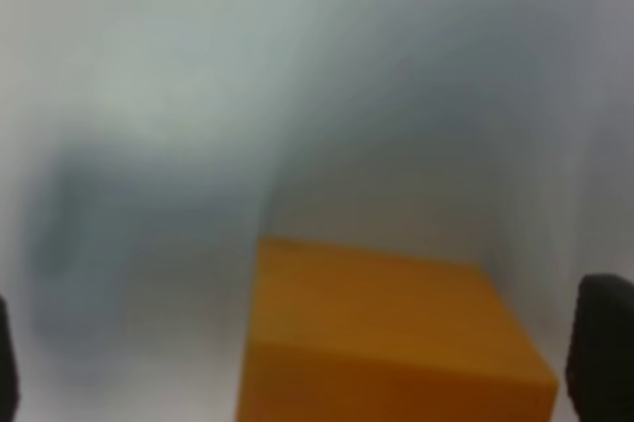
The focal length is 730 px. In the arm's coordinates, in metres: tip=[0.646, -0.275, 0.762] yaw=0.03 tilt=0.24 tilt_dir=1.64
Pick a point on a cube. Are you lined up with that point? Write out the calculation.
Cube: at (390, 341)
Going straight down, the gripper lands at: (283, 327)
Gap right in the picture ≈ 0.015 m
Gap up in the picture ≈ 0.003 m
Picture right, in the arm's axes = (cos(yaw), sin(yaw)) = (cos(0.03), sin(0.03)) = (1.000, 0.030)
Picture up, in the arm's axes = (-sin(yaw), cos(yaw)) = (-0.030, 1.000)
Move = gap right · picture right + gap up · picture up = 0.015 · (1.000, 0.030) + 0.003 · (-0.030, 1.000) = (0.015, 0.003) m
Target = tip + move = (0.646, -0.275) + (0.015, 0.003) = (0.661, -0.272) m
Length of the move = √(0.015² + 0.003²) = 0.015 m
Lined up (within 0.02 m)? 0.015 < 0.02, so yes
